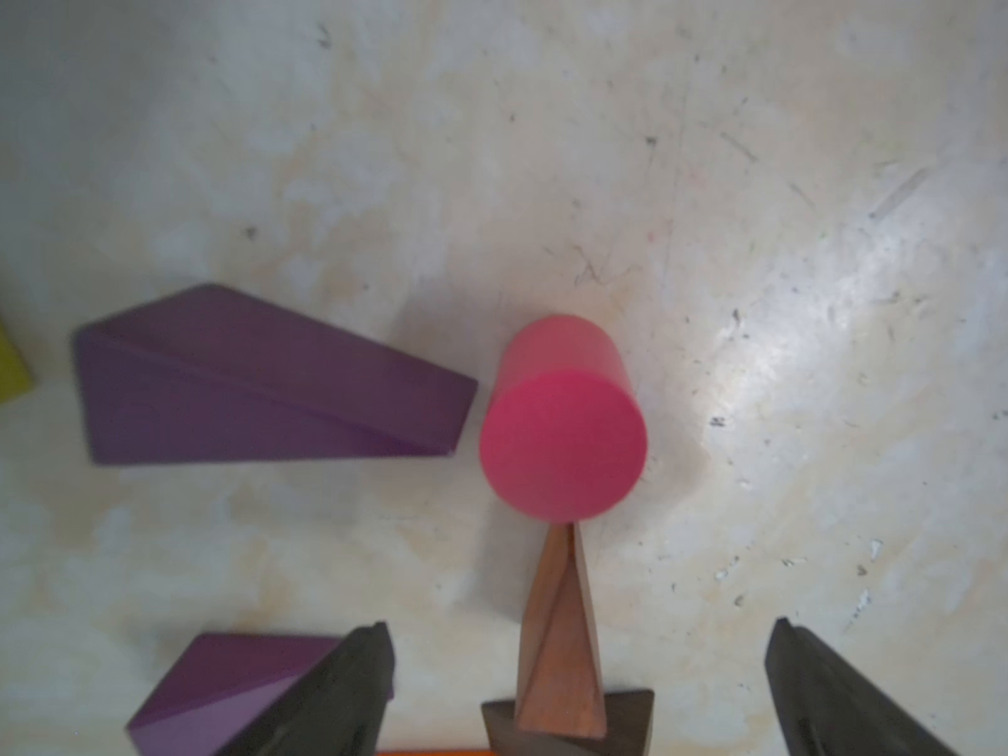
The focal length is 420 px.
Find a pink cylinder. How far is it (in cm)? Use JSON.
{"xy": [563, 431], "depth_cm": 7.1}
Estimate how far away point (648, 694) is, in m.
0.153
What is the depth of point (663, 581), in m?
0.130
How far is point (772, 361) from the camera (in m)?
0.100
